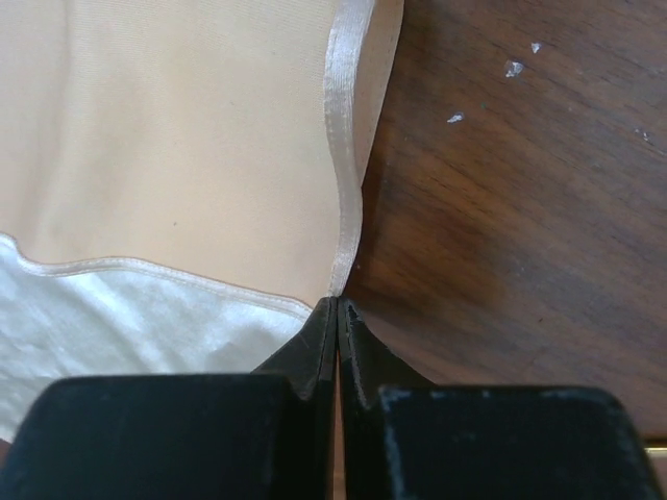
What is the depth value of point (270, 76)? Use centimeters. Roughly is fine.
13

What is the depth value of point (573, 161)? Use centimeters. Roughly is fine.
11

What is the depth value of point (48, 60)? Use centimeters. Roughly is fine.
15

